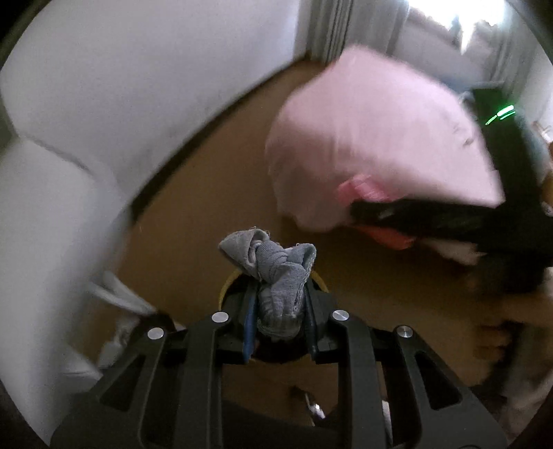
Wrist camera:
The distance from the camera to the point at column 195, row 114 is 38 inches.
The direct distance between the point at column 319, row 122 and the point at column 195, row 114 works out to 31 inches.
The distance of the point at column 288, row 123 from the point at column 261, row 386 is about 31 inches.
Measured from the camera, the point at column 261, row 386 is 23 inches away.
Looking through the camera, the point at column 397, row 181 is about 17 inches away.
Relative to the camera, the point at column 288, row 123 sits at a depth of 19 inches.
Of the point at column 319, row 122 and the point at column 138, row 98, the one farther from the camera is the point at column 138, row 98.
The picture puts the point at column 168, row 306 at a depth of 27 inches.
